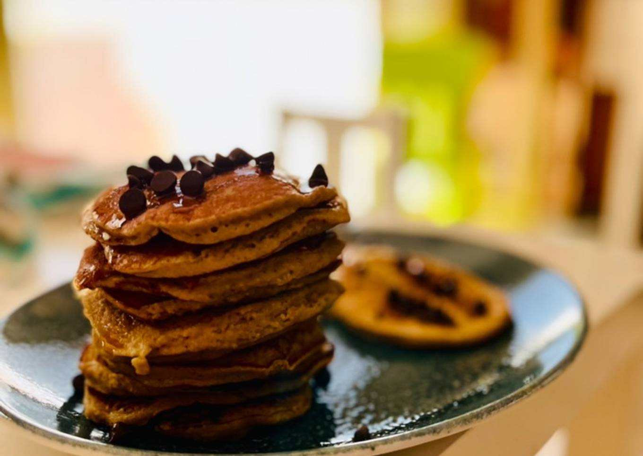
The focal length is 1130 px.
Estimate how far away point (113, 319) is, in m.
0.422
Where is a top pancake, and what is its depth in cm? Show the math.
Pixel: (204, 212)
Opposite edges: (84, 227), (335, 190)
Size in pixels = sqrt((335 - 84)^2 + (227 - 190)^2) = 254 px
True size ≈ 9.1 cm
Distance = focal length * true size / size in pixels = 1130 * 9.1 / 254 = 40.5 cm
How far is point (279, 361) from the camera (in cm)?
42.8
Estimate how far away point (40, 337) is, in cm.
48.0
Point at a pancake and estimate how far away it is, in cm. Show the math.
Pixel: (219, 281)
Opposite edges: (76, 285), (332, 264)
Size in pixels = sqrt((332 - 76)^2 + (285 - 264)^2) = 257 px
True size ≈ 9.4 cm
Distance = focal length * true size / size in pixels = 1130 * 9.4 / 257 = 41.3 cm
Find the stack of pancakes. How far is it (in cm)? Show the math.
Pixel: (207, 299)
Opposite edges: (130, 425), (285, 175)
Size in pixels = sqrt((285 - 130)^2 + (425 - 175)^2) = 294 px
True size ≈ 10.8 cm
Distance = focal length * true size / size in pixels = 1130 * 10.8 / 294 = 41.5 cm
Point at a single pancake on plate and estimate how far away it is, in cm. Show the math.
Pixel: (416, 299)
Opposite edges: (333, 276), (509, 320)
Size in pixels = sqrt((509 - 333)^2 + (320 - 276)^2) = 181 px
True size ≈ 9.4 cm
Distance = focal length * true size / size in pixels = 1130 * 9.4 / 181 = 58.7 cm
